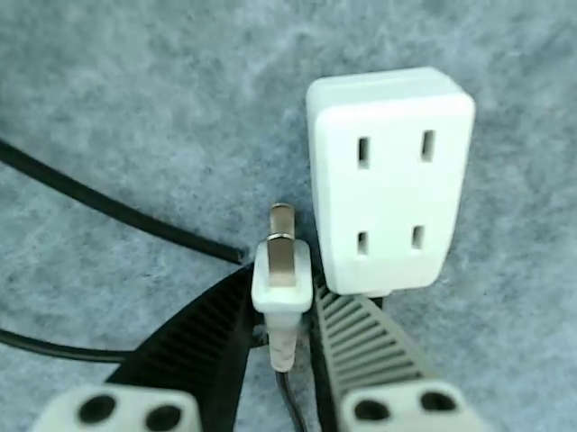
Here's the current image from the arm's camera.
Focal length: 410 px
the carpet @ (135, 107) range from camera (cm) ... 8.6
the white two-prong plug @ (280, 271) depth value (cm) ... 10.0
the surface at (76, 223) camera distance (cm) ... 10.0
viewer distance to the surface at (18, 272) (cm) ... 10.6
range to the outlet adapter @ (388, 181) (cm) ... 8.2
